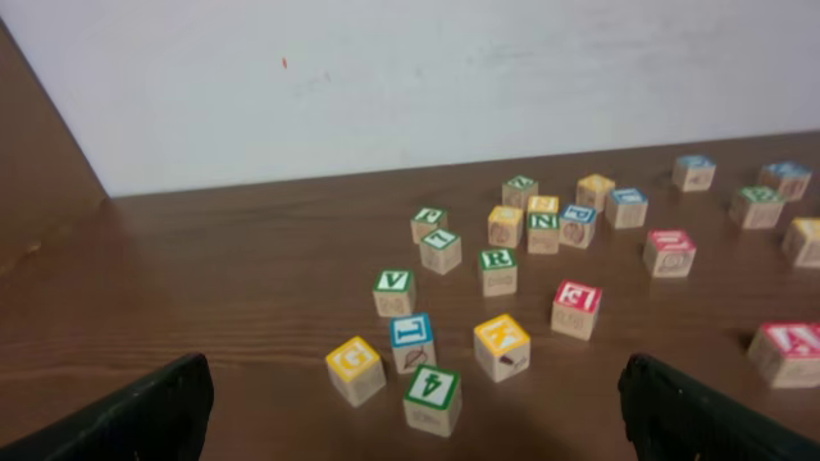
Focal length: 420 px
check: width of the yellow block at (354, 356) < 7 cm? Yes.
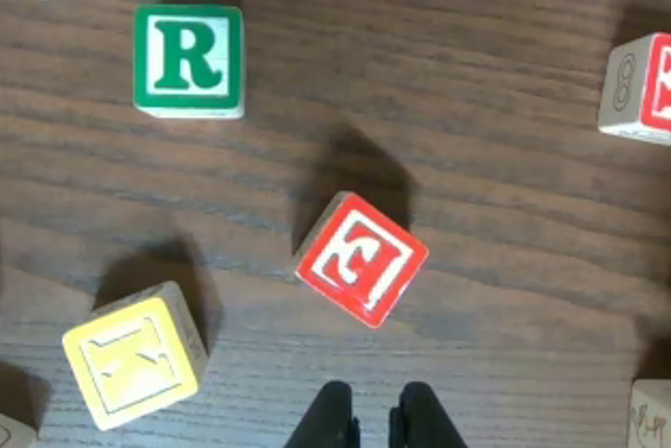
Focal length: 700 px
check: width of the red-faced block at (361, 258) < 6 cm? Yes.
